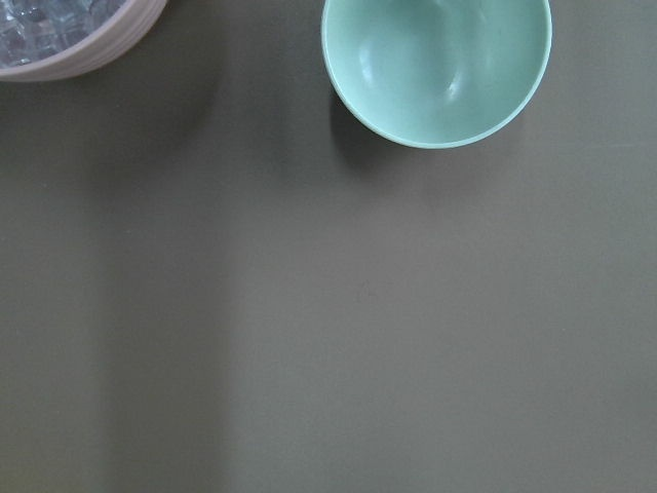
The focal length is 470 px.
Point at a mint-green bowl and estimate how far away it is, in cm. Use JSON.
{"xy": [435, 68], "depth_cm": 33.1}
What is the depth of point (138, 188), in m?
0.338
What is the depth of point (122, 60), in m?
0.332
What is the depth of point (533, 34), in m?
0.290
